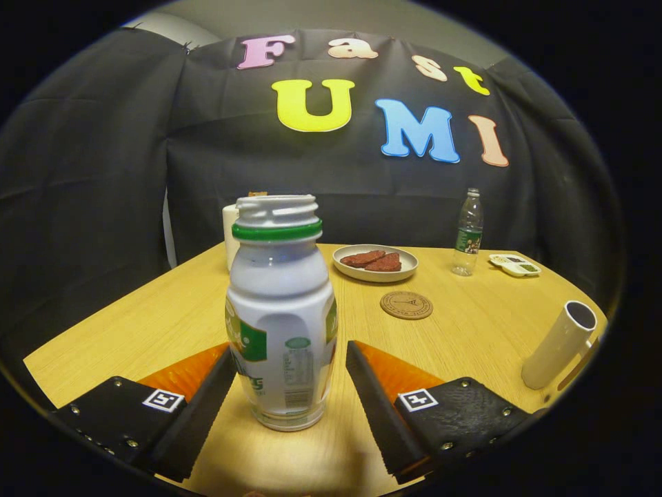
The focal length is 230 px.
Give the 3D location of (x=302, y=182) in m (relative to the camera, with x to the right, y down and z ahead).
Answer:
(-0.090, -0.253, 0.721)

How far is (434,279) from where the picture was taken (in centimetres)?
44.2

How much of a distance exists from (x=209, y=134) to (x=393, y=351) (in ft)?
2.961

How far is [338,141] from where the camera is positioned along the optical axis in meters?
0.684

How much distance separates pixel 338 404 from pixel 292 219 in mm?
185

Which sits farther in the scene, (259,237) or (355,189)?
(355,189)

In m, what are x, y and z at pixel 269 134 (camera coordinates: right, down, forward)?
(-0.193, -0.450, 0.663)

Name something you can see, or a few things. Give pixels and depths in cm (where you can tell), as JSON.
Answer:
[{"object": "textured mounting plate", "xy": [459, 415]}, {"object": "upright bottle", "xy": [280, 325], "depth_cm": 9.0}]

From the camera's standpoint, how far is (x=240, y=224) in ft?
0.296

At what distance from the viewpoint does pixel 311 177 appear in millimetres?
718

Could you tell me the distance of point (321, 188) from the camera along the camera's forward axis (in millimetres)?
730

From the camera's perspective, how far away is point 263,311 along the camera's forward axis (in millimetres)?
88

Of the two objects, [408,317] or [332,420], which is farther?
[408,317]

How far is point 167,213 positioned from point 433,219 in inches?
40.64

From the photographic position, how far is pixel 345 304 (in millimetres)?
353

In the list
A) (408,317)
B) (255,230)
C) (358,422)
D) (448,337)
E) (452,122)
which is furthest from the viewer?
(452,122)

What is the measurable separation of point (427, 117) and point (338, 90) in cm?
34.7

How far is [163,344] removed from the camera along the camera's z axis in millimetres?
203
